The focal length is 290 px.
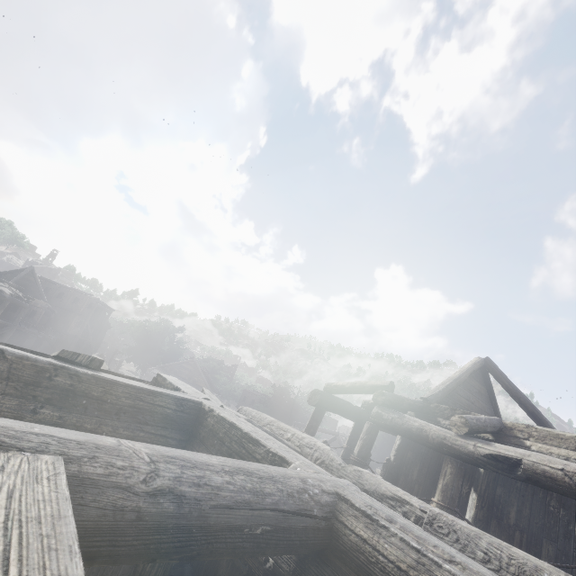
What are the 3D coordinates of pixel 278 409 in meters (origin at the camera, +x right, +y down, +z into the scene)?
(-1.39, 17.77, 42.28)

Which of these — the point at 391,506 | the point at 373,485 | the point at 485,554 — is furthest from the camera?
the point at 373,485

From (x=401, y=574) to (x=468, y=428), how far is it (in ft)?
20.3

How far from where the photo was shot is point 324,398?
32.4 feet

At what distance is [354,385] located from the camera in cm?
948

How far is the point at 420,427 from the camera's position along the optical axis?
7164 millimetres

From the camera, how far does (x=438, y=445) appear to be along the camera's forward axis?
6.66m

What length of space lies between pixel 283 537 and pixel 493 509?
27.8 feet

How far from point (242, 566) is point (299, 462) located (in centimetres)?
405

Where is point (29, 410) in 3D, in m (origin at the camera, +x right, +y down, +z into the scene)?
(-2.53, 1.20, 2.82)

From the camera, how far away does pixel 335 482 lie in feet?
7.22

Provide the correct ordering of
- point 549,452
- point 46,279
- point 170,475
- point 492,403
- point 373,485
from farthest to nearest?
point 46,279 > point 492,403 > point 549,452 > point 373,485 > point 170,475

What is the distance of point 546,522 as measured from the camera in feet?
21.0

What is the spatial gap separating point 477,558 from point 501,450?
12.8 feet

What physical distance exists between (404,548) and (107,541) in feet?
5.06

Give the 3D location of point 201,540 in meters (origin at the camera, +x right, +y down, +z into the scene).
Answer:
(-0.41, 1.18, 1.35)

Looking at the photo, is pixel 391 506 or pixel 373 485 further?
pixel 373 485

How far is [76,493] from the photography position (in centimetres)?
105

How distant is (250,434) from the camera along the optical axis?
9.85ft

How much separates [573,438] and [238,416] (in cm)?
803

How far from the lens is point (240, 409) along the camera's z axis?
6688mm

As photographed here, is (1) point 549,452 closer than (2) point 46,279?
Yes
